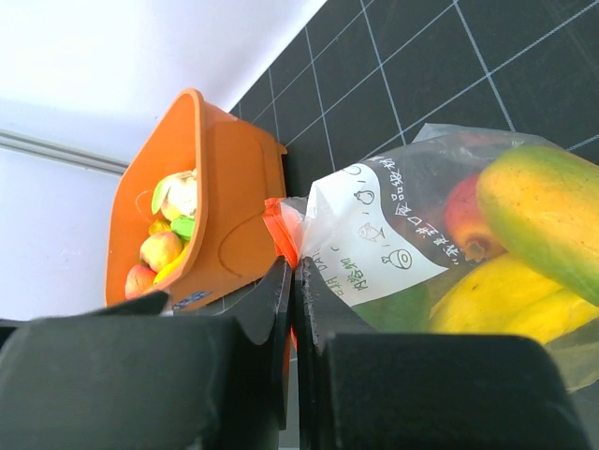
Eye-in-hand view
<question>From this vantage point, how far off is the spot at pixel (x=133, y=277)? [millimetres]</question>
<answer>644 mm</answer>
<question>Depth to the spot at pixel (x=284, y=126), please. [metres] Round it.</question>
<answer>0.61 m</answer>
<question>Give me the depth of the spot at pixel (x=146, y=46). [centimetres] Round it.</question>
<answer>64 cm</answer>
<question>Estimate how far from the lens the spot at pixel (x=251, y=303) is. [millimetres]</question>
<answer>95 mm</answer>
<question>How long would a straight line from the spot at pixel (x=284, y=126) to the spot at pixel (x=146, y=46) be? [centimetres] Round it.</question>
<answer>29 cm</answer>
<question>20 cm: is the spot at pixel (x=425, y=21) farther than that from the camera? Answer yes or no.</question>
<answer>yes</answer>
